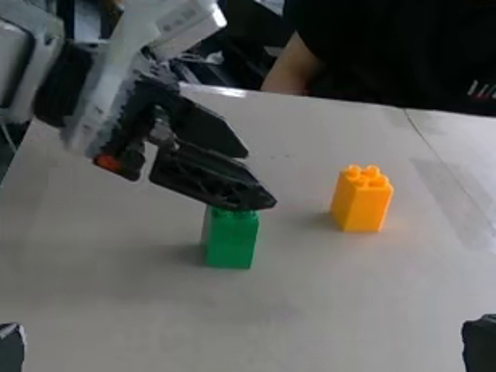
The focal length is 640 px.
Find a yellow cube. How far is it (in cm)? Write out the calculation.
Pixel: (364, 194)
Endpoints: (334, 198), (390, 198)
Apparent span = 390 - 334 = 56 px
True span ≈ 4.1 cm
Depth = focal length * true span / apparent span = 640 * 4.1 / 56 = 46.9 cm
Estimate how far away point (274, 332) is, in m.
0.367
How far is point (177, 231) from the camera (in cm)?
44.3
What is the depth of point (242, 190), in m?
0.381
